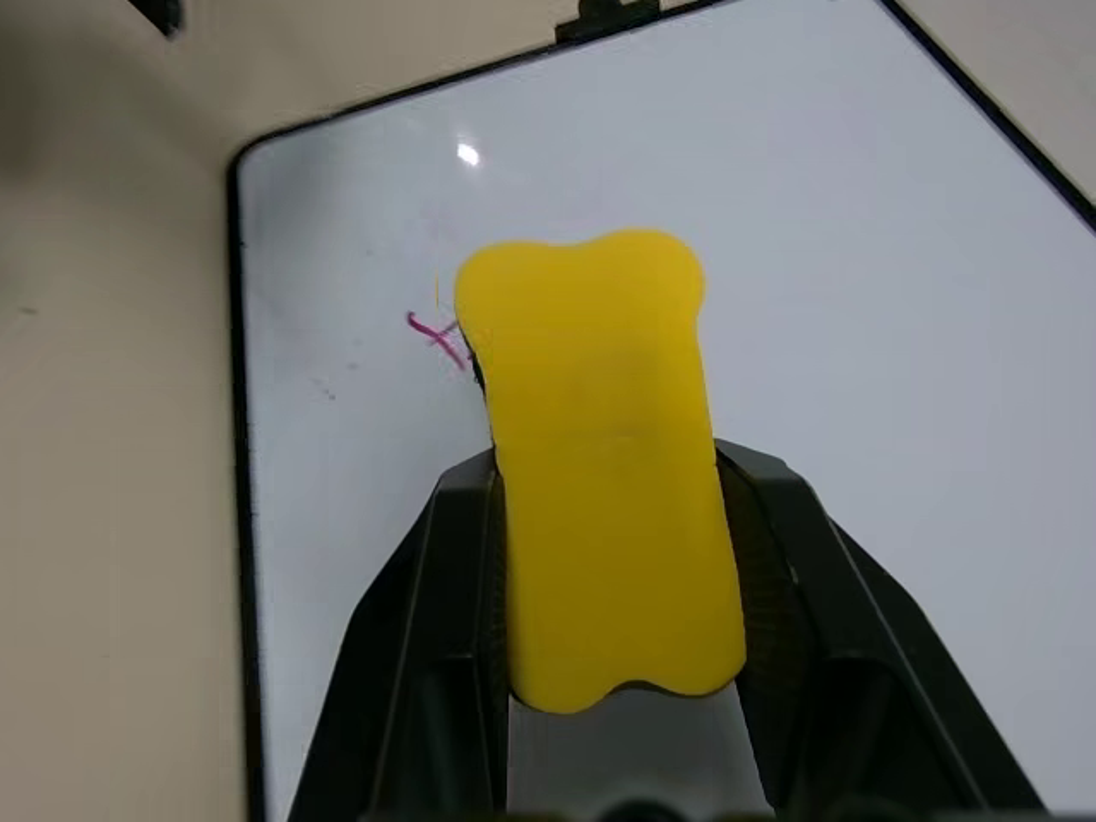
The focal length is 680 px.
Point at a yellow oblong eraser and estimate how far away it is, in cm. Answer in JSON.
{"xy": [622, 577], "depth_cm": 8.2}
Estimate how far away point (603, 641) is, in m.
0.079
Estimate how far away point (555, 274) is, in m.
0.097
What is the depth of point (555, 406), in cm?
8.9
